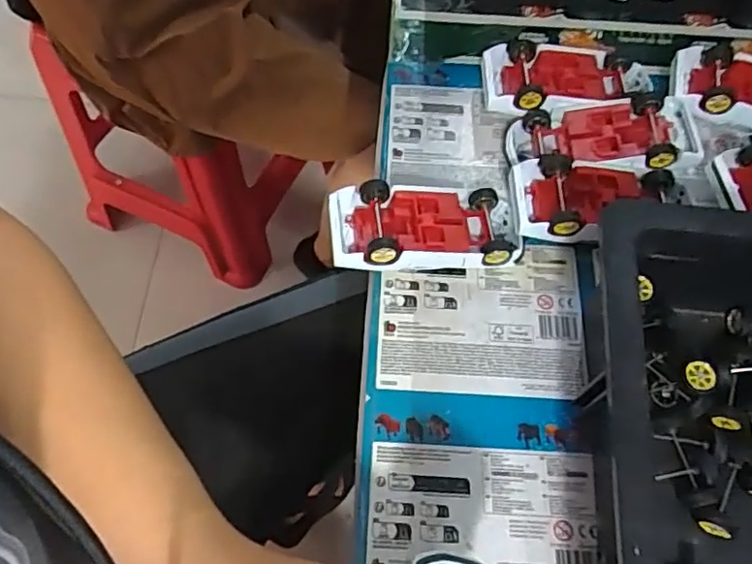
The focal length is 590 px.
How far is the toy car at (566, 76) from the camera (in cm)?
45.4
